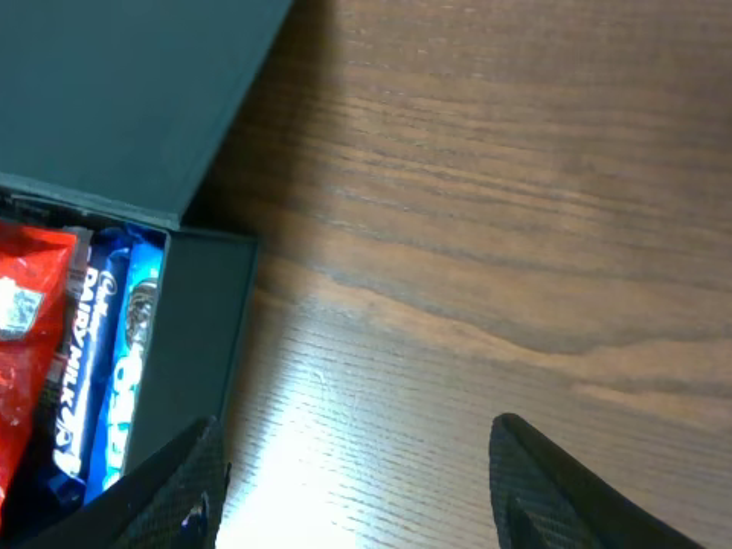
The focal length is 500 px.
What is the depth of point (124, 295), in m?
0.24
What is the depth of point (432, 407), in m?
0.24
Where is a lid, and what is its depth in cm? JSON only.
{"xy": [66, 99], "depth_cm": 21.7}
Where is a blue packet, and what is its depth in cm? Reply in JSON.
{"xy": [102, 296], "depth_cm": 24.3}
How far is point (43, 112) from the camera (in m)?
0.22
